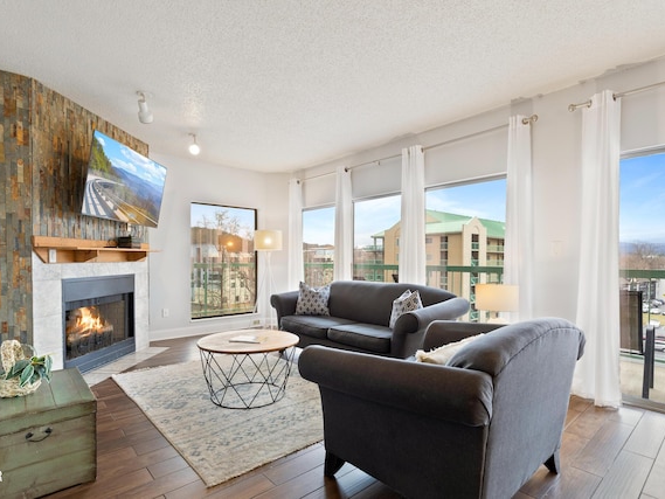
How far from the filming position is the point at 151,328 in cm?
506

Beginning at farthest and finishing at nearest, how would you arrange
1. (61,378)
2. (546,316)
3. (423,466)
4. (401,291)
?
(401,291) → (546,316) → (61,378) → (423,466)

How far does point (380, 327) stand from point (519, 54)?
259 centimetres

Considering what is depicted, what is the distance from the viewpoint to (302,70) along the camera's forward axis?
288 centimetres

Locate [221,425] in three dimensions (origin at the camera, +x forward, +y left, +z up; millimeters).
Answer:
(2494, 759, -1205)

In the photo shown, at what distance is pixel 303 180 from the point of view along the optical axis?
6076 millimetres

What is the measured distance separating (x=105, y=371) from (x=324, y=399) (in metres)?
2.94

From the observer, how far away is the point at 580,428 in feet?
8.32

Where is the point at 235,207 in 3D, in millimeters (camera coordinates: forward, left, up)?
(6041, 1604, 694)

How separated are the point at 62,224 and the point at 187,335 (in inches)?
99.7

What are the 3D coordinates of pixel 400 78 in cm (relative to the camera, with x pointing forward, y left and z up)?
(304, -56, 140)

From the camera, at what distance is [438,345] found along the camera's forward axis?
238 centimetres

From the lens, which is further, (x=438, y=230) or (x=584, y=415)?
(x=438, y=230)

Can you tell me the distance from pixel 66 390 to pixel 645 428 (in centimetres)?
364

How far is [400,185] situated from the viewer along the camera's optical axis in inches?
185

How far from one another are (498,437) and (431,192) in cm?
334

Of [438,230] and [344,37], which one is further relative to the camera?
[438,230]

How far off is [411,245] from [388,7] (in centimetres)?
263

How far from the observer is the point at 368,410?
169cm

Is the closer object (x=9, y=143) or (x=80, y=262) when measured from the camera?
(x=9, y=143)

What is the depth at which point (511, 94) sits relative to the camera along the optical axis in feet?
11.1

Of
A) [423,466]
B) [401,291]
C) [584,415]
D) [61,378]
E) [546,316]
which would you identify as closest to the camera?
[423,466]

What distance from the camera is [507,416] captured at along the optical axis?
1.44 meters
